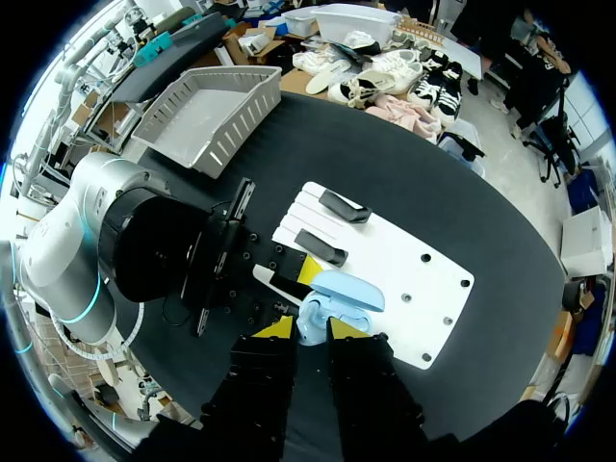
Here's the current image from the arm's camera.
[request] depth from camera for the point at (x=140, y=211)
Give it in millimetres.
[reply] 75 millimetres
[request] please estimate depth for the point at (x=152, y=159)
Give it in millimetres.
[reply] 370 millimetres
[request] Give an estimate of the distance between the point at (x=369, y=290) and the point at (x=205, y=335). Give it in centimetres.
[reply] 29.5 centimetres
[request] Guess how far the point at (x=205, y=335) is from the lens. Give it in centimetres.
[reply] 27.7 centimetres
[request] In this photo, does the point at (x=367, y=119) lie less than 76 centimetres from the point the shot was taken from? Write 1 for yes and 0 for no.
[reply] 1
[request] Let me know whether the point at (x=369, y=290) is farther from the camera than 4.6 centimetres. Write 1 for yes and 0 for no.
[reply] 1
